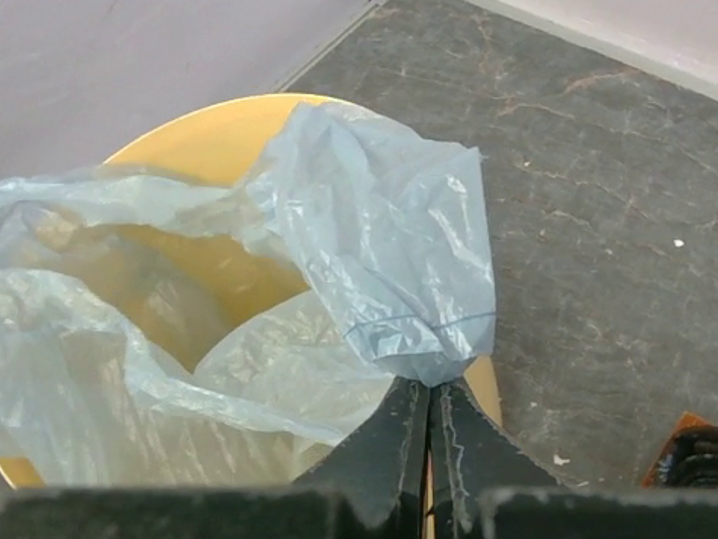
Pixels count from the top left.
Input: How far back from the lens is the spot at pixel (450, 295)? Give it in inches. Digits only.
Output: 5
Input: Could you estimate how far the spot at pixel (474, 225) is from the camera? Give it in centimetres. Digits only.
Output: 14
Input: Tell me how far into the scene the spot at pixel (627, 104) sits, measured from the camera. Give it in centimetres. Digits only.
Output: 60
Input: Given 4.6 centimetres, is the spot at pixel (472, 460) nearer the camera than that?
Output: no
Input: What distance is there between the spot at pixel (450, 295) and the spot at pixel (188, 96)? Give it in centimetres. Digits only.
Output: 72
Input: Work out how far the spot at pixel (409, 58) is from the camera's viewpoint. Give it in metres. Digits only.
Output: 0.73
